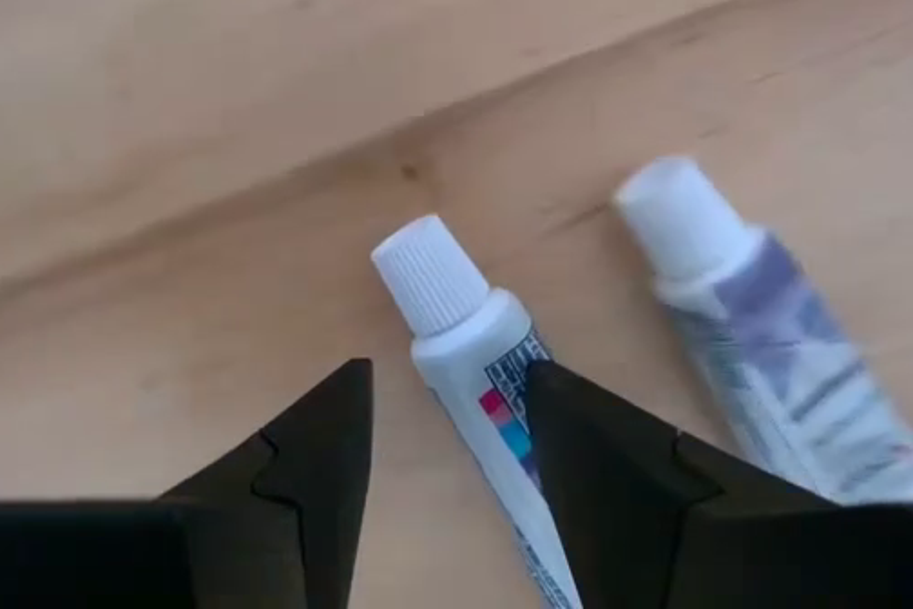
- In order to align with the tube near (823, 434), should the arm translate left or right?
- right
